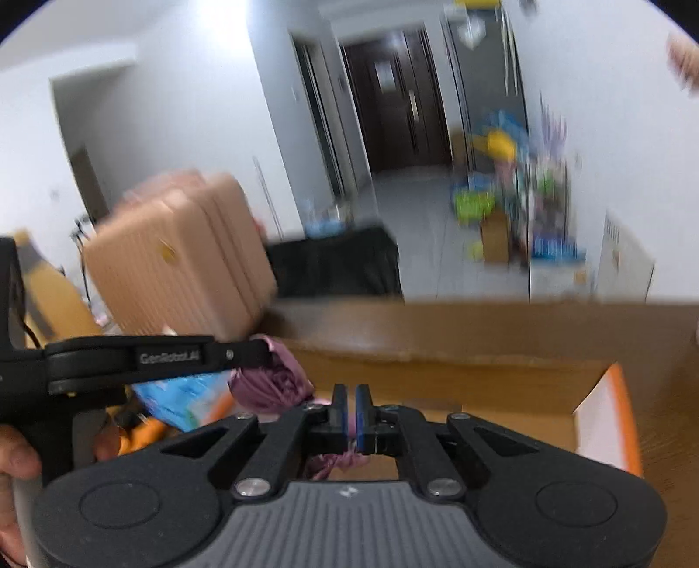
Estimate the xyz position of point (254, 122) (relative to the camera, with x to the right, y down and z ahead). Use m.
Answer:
(-0.779, -1.555, 2.214)

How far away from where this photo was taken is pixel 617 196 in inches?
33.11

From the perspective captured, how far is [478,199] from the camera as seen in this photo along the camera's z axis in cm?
226.8

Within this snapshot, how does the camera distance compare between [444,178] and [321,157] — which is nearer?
[321,157]

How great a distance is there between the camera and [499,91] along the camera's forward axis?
6.358 feet

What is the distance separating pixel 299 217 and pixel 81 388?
2.737 meters

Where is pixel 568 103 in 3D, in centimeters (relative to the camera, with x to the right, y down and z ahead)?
(108.9, -106.4, 108.9)

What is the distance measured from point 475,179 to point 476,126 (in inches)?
18.41

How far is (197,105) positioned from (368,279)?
2.482m

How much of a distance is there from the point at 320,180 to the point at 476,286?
202.3 cm

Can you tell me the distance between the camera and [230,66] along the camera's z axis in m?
1.926

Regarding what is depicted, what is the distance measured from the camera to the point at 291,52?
2.358m

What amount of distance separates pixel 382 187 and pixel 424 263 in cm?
224.2

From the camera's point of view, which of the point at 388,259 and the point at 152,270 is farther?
the point at 388,259

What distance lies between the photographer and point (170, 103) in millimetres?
2213

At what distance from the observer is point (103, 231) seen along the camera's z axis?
15.03 inches

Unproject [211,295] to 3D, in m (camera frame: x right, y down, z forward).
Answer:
(-0.175, -0.025, 0.383)

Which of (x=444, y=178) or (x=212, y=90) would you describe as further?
(x=444, y=178)

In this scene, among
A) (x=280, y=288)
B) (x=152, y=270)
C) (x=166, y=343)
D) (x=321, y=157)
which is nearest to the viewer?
(x=166, y=343)

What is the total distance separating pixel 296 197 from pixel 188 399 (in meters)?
2.591

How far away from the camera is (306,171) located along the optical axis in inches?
109.27

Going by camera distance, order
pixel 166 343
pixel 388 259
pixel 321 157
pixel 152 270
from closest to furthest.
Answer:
pixel 166 343 < pixel 152 270 < pixel 388 259 < pixel 321 157

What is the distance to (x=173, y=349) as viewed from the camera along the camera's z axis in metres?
0.140
